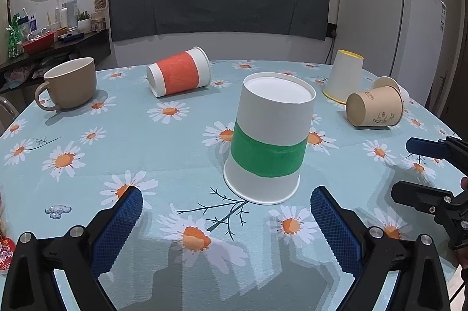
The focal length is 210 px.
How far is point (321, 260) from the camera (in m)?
0.12
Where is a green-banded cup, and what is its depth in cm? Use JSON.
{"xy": [270, 143], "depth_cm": 14.0}
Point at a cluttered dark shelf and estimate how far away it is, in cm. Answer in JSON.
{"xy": [56, 48], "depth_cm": 58.4}
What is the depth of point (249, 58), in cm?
105.6
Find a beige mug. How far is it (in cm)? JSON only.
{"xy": [71, 83], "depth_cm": 25.9}
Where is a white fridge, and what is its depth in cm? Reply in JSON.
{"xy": [386, 20], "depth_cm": 64.8}
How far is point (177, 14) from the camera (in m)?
0.87
